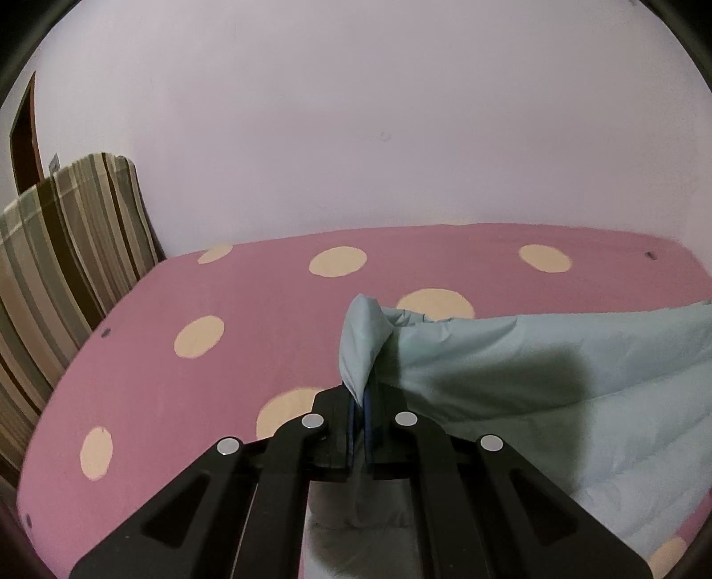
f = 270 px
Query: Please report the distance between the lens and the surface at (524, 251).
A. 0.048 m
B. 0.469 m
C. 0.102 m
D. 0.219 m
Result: B
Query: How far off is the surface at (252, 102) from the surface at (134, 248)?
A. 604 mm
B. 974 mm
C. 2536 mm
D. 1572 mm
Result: A
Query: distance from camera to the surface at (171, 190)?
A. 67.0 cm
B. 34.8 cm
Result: A
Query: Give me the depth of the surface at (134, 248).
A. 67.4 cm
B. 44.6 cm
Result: A
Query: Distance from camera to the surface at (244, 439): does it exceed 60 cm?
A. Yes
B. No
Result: B
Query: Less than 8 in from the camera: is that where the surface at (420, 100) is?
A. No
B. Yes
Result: A
